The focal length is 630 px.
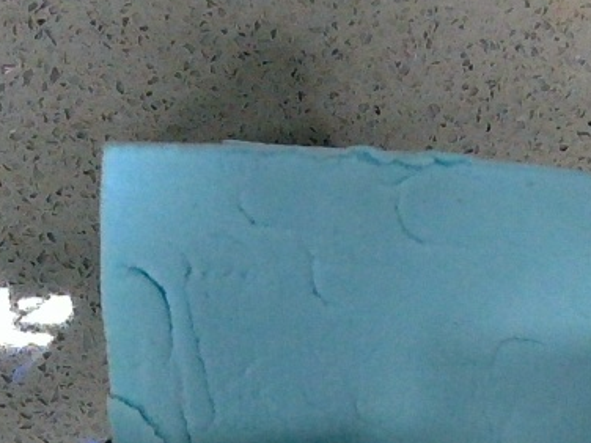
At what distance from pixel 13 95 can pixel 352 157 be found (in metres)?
0.128

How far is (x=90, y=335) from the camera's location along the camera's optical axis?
174 millimetres

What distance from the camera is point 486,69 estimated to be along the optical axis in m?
0.195

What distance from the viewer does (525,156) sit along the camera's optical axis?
7.85 inches

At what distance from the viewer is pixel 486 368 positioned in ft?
0.221

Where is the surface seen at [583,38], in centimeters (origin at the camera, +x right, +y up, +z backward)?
(9.0, 5.7, -20.3)

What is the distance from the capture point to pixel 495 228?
0.068 m

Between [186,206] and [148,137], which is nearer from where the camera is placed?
[186,206]

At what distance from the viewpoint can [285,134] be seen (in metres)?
0.181

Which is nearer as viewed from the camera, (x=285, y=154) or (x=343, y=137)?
(x=285, y=154)

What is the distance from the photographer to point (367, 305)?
65mm

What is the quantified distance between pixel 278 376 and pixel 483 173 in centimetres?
3.0

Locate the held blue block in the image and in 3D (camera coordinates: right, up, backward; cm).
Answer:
(396, 360), at (1.1, -1.5, -6.6)

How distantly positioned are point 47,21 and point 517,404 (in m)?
0.150

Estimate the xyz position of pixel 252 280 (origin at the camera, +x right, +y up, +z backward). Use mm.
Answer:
(-4, -6, -63)

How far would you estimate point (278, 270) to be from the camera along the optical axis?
0.208 feet
